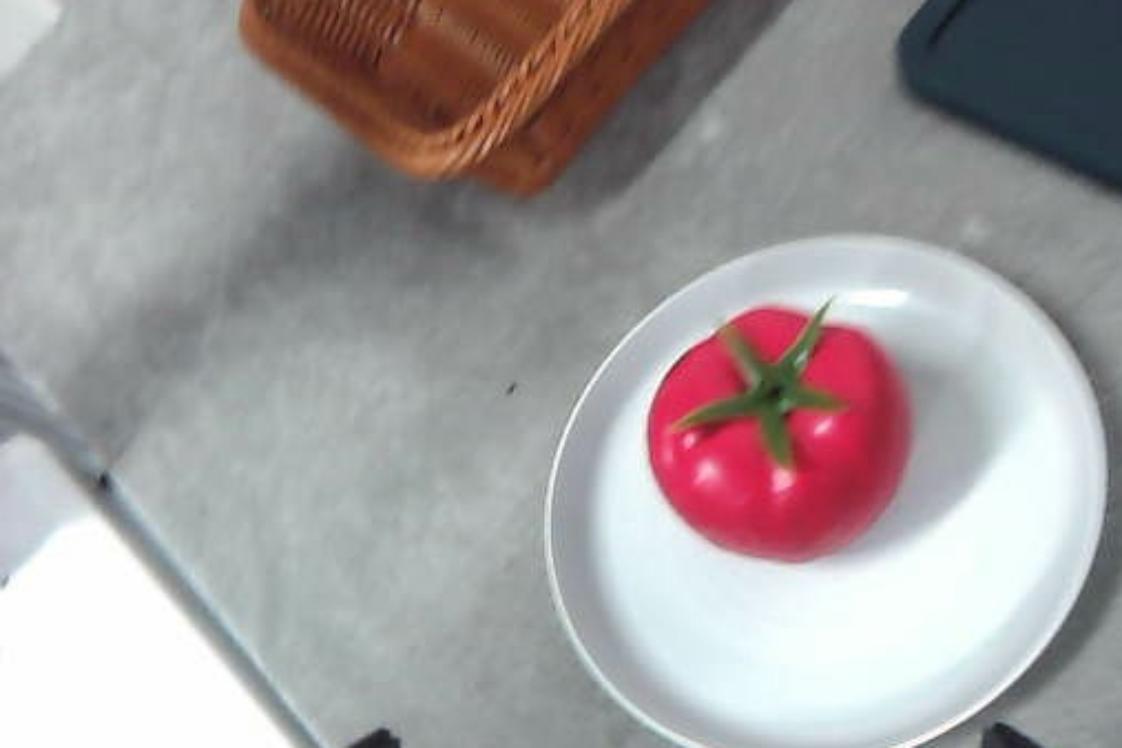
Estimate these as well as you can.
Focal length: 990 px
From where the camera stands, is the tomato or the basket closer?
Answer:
Closer: the tomato
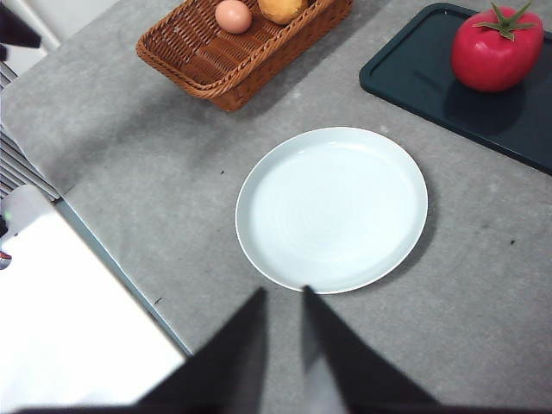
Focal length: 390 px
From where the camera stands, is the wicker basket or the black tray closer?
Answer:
Closer: the black tray
